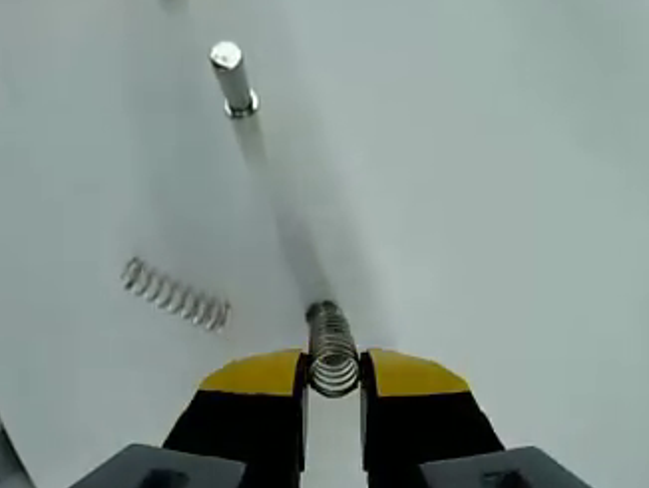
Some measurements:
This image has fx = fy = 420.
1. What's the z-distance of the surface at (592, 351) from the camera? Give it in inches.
~8.2 inches
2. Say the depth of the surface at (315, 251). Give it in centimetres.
~19.6 centimetres
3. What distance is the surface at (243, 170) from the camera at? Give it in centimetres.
~19.3 centimetres
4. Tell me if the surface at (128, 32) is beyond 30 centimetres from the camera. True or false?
false
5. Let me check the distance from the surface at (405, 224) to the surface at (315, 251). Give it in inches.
~1.8 inches
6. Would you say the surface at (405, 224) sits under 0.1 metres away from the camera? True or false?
false
